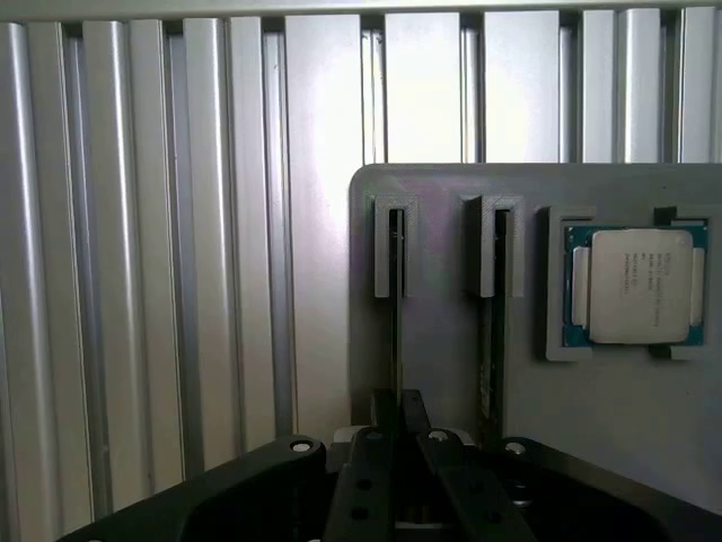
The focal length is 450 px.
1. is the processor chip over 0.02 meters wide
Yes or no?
yes
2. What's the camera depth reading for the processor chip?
0.160 meters
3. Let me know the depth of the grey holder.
0.176 meters
